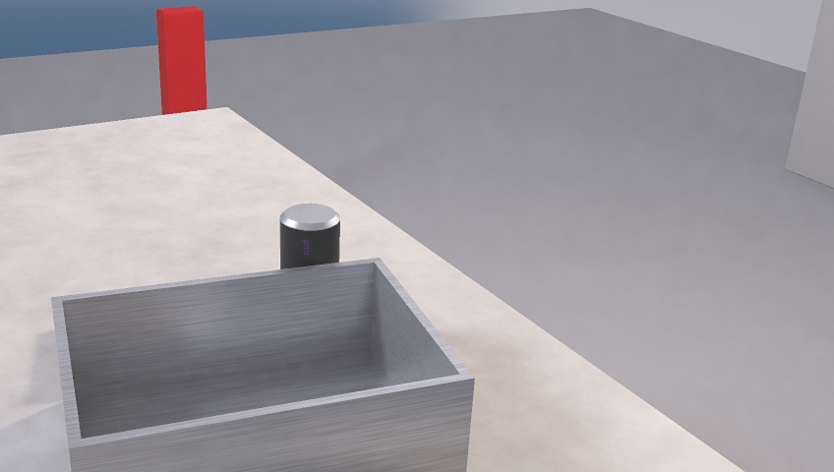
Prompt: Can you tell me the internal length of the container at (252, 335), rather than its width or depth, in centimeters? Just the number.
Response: 26

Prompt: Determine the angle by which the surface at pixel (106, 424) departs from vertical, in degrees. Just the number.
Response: 90

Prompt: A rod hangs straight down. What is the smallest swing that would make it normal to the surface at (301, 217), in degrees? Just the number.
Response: 1

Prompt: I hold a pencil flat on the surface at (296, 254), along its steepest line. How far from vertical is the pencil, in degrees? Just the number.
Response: 0

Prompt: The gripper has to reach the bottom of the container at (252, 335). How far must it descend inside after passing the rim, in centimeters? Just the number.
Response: 9

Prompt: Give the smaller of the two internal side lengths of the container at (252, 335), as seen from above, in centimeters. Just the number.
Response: 19

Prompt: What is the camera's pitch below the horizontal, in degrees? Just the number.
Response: 24

